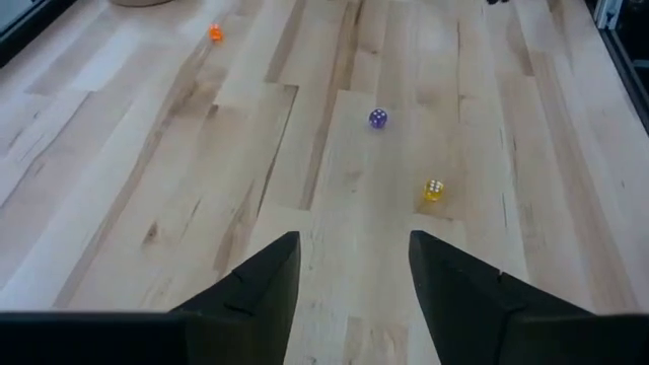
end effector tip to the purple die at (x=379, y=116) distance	9 in
